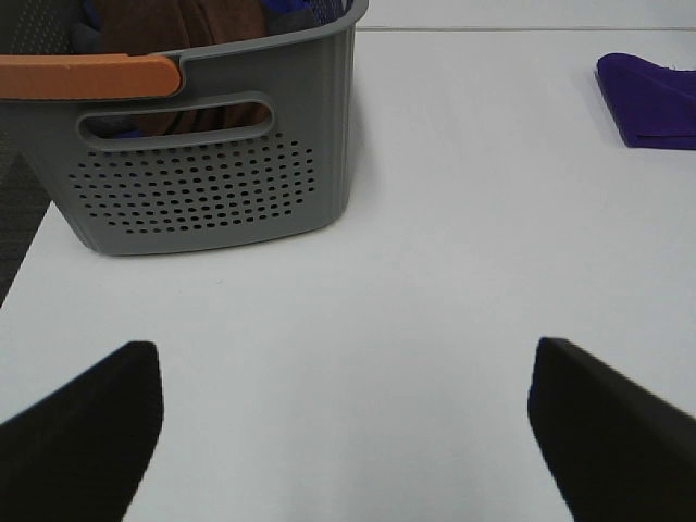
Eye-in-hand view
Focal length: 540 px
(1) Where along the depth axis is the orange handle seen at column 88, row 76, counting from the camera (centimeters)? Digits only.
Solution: 29.6
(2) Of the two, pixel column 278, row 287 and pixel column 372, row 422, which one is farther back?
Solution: pixel column 278, row 287
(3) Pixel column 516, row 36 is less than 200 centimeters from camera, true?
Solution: yes
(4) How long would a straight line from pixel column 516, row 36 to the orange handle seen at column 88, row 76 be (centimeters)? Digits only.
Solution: 54.8
